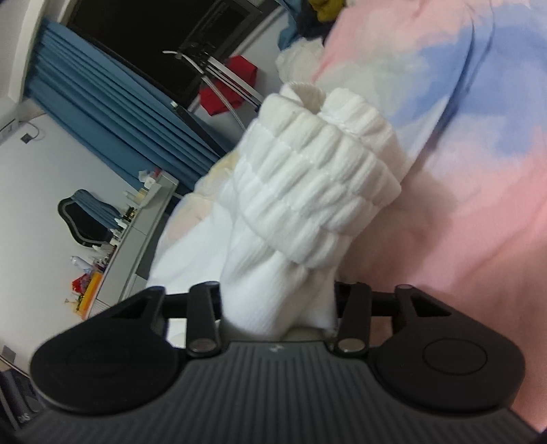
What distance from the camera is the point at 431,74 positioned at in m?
0.196

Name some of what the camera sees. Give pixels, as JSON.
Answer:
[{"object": "ribbed cuff", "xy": [315, 178]}]

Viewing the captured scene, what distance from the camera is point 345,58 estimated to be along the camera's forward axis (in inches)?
14.56

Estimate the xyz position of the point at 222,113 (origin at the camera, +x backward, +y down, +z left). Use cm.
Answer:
(-159.9, -68.0, 37.9)

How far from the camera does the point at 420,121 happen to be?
0.616ft

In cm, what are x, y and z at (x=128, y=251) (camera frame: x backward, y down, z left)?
(-129.2, 21.5, 87.3)

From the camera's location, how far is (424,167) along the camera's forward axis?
0.166m

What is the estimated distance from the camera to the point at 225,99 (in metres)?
1.264

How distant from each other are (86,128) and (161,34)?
3.280 feet

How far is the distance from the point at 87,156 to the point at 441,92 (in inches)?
94.19

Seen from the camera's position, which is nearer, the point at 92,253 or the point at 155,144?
the point at 92,253

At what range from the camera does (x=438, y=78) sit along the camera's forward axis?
7.37 inches

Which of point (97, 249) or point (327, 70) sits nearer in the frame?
point (327, 70)

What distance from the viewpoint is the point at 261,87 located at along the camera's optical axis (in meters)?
1.480

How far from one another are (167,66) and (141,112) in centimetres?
37.8

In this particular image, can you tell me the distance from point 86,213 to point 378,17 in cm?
199.1

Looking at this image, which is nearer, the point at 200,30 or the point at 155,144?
the point at 200,30

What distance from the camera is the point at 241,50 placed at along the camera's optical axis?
51.98 inches
